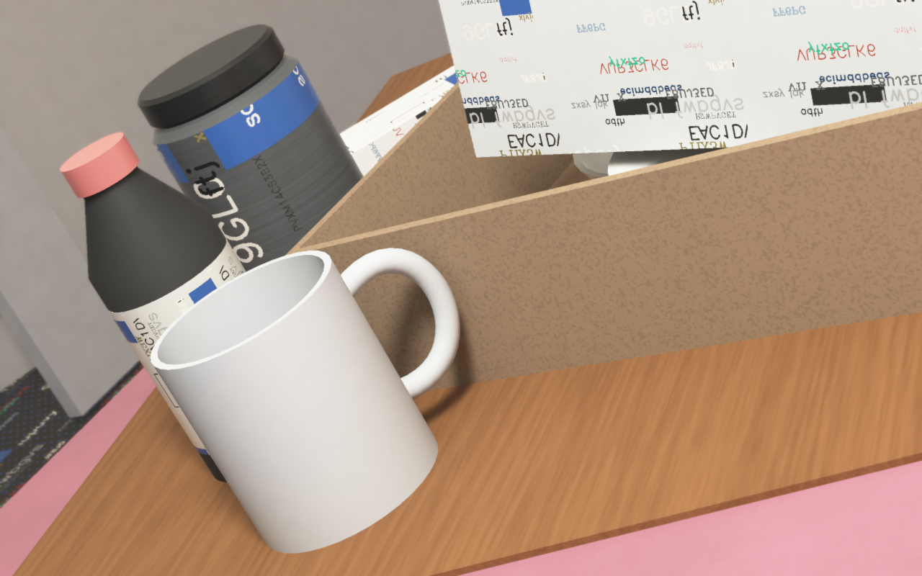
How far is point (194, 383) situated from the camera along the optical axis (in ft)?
2.353

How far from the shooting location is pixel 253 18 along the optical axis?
3965mm

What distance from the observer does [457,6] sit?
0.794 meters

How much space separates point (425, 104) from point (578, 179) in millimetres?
152

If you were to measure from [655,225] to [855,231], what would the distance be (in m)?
0.077

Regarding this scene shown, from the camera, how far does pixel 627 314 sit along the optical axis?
0.741m

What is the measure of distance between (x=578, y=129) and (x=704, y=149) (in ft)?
0.168

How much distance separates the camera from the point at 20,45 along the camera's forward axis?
3746mm

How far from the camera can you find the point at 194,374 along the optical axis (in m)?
0.714

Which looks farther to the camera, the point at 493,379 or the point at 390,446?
the point at 493,379

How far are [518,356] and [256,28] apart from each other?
0.217m

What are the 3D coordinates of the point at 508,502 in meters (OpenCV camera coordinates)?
(0.017, 0.077, 0.699)

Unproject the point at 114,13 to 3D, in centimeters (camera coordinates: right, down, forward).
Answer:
(-68.0, -54.0, 382.8)

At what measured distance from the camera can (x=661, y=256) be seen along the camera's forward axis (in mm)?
716

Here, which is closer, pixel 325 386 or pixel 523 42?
pixel 325 386

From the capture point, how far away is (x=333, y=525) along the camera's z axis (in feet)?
2.409

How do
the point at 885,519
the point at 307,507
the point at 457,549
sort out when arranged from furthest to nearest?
the point at 307,507 > the point at 457,549 > the point at 885,519
